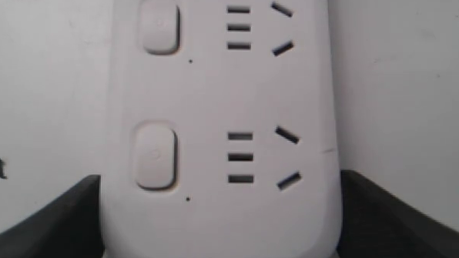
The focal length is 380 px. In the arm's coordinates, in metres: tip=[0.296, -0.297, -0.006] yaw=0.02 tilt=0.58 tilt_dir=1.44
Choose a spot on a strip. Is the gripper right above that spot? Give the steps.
Strip: pixel (218, 101)
Going straight down, the gripper lands at: (221, 215)
Gap right in the image ≈ -0.003 m
Gap up in the image ≈ 0.032 m
Image right, in the arm's axes = (cos(yaw), sin(yaw)) = (cos(0.02), sin(0.02)) = (1.000, 0.020)
Image up, in the arm's axes = (-sin(yaw), cos(yaw)) = (-0.020, 1.000)
Move = gap right × image right + gap up × image up = -0.003 × (1.000, 0.020) + 0.032 × (-0.020, 1.000) = (-0.004, 0.032) m
Target = tip + move = (0.296, -0.297) + (-0.004, 0.032) = (0.292, -0.265) m
Distance to move = √((-0.004)² + 0.032²) = 0.032 m
Lined up (within 0.02 m)? 0.032 ≥ 0.02, so no
